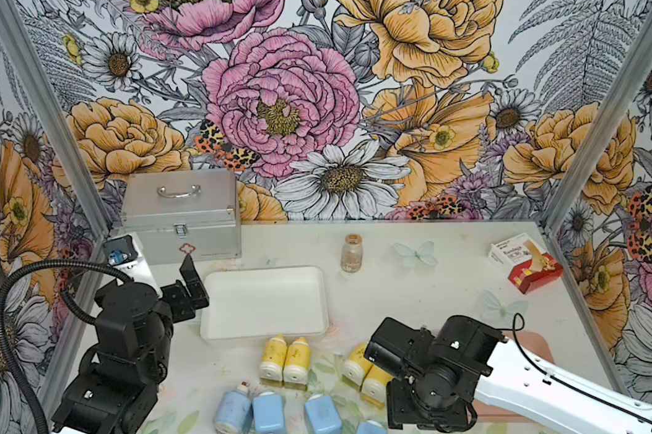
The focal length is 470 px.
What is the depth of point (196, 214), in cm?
106.8
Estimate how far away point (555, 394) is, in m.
0.468
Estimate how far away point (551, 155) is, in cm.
112.5
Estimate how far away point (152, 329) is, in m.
0.519
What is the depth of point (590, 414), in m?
0.449
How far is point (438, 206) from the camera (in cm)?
124.6
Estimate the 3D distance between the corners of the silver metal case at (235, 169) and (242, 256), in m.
0.213
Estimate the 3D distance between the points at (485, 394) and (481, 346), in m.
0.051
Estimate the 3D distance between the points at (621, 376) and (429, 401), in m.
0.672
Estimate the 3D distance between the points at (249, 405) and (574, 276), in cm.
87.5
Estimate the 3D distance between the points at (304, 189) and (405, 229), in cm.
29.9
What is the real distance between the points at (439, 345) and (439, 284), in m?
0.642
